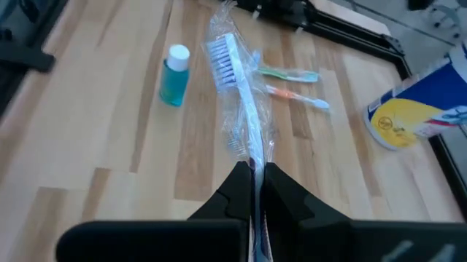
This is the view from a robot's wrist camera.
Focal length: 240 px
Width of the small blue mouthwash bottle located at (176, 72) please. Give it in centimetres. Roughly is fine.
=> I'd say 3 centimetres.
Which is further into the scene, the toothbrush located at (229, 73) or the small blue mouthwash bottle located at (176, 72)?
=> The small blue mouthwash bottle sits farther back.
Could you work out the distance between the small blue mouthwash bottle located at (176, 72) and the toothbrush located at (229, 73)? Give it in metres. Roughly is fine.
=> Around 0.18 metres, point to point.
